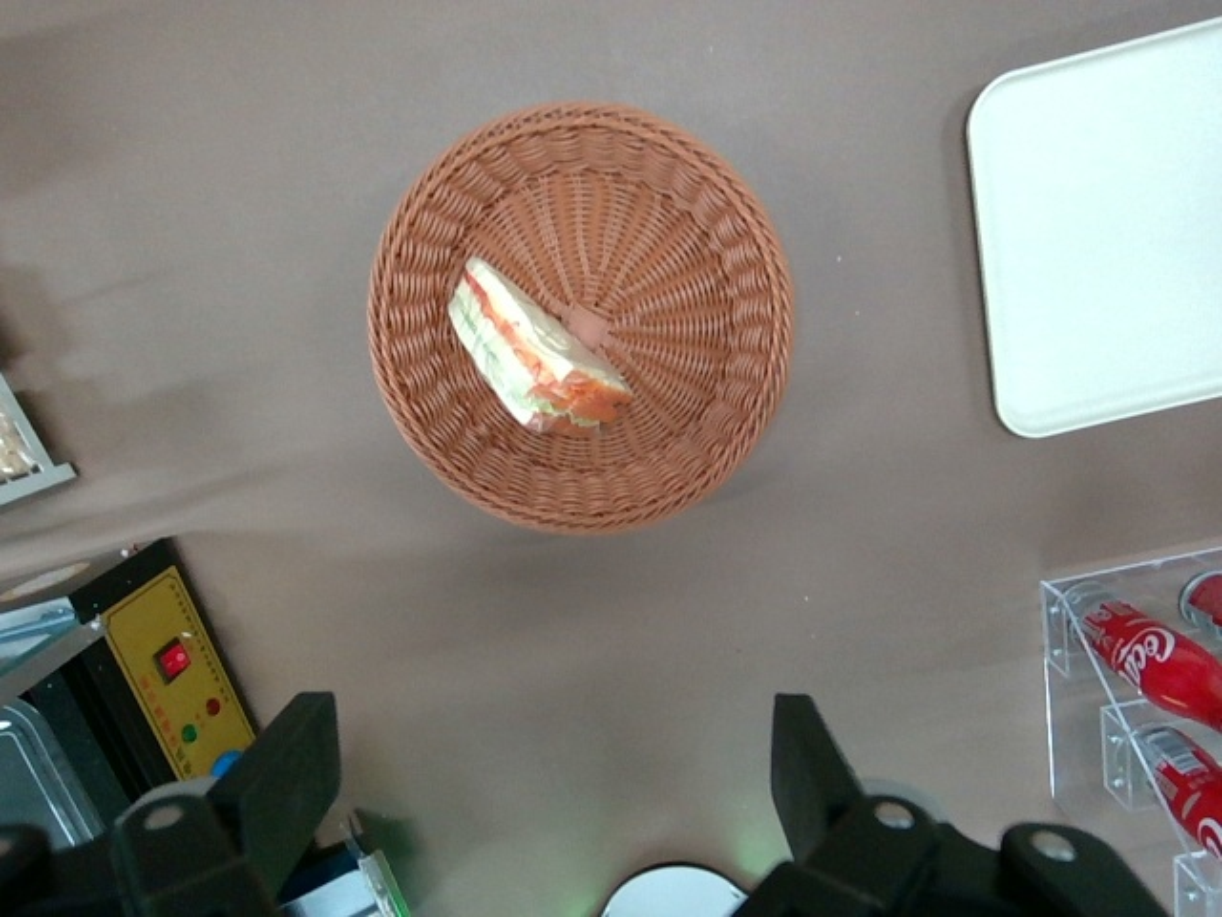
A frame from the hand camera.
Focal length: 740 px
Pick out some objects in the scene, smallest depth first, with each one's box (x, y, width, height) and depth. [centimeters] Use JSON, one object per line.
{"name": "sandwich", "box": [449, 258, 183, 176], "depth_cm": 45.4}
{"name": "red soda bottle", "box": [1065, 583, 157, 147], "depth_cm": 50.8}
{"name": "black and yellow machine", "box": [0, 539, 256, 284], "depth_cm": 51.8}
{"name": "white tray", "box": [968, 19, 254, 418], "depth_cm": 53.0}
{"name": "brown wicker basket", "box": [369, 103, 423, 430], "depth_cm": 53.0}
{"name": "clear plastic container", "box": [1041, 548, 181, 369], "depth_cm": 67.1}

